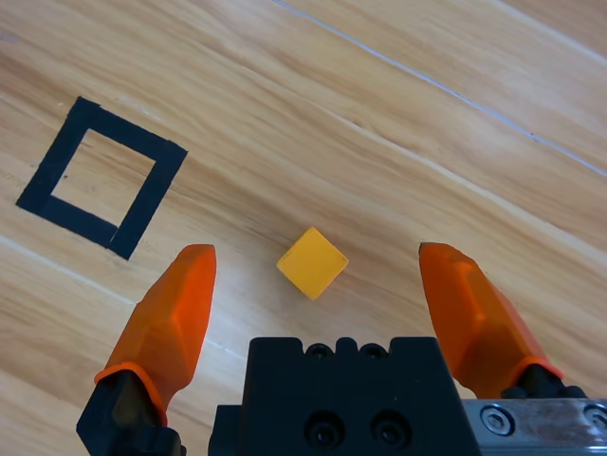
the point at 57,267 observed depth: 30 cm
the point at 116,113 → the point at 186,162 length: 7 cm
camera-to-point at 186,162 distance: 31 cm
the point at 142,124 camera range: 31 cm
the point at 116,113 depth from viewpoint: 31 cm
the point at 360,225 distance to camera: 32 cm
